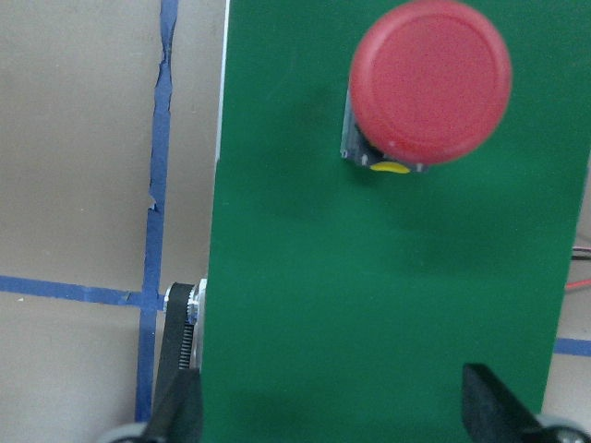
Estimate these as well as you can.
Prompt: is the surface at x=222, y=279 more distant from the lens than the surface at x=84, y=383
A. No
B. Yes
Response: A

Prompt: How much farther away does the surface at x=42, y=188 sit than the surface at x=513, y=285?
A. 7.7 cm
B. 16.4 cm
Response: A

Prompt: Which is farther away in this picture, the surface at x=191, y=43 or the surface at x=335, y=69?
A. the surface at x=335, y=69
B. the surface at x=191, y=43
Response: B

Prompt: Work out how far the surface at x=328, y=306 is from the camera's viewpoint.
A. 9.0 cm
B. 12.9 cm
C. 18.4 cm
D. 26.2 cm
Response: C

